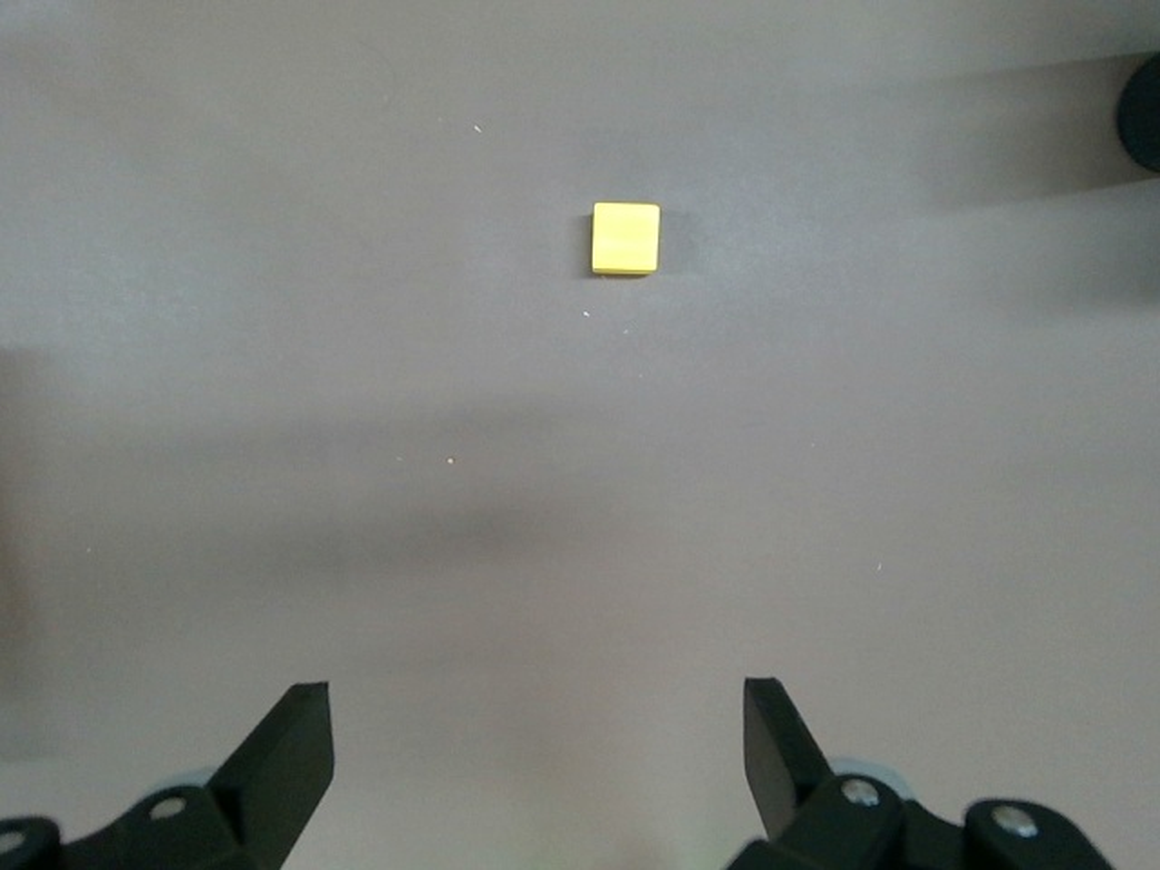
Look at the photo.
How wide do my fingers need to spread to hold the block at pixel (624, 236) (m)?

around 0.052 metres

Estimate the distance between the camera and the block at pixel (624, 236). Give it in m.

around 0.533 metres

